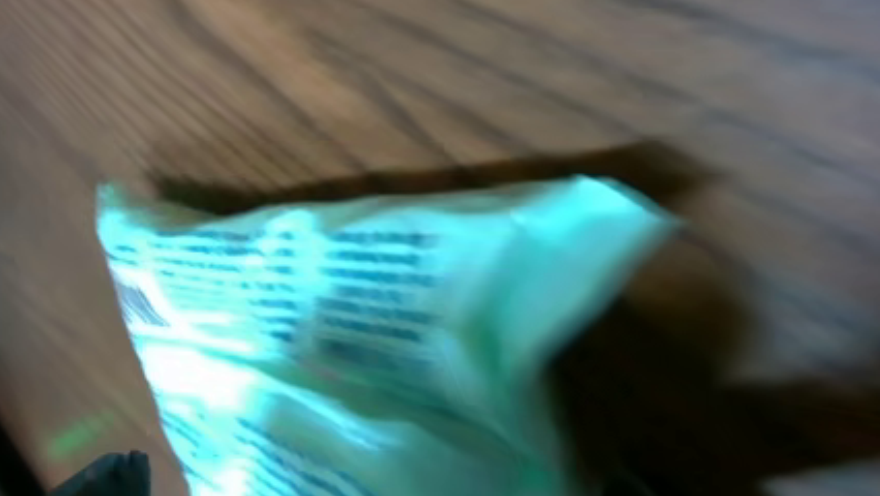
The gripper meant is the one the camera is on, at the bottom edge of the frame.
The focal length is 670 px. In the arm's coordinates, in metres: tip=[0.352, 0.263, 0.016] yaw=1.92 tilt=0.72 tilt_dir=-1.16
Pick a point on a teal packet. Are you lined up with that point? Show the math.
Teal packet: pixel (348, 327)
Spot straight below the gripper: (370, 491)
Error right in the image ≈ -0.008 m
Error up in the image ≈ 0.021 m
Image right, in the arm's axes = (cos(yaw), sin(yaw)) = (cos(1.92), sin(1.92)) = (-0.342, 0.940)
Image up, in the arm's axes = (-sin(yaw), cos(yaw)) = (-0.940, -0.342)
Move = error right · image right + error up · image up = -0.008 · (-0.342, 0.940) + 0.021 · (-0.940, -0.342) = (-0.017, -0.015) m
New position = tip + move = (0.352, 0.263) + (-0.017, -0.015) = (0.335, 0.248) m
Length of the move = √((-0.017)² + (-0.015)²) = 0.023 m
Lined up (within 0.02 m)? 0.023 ≥ 0.02, so no
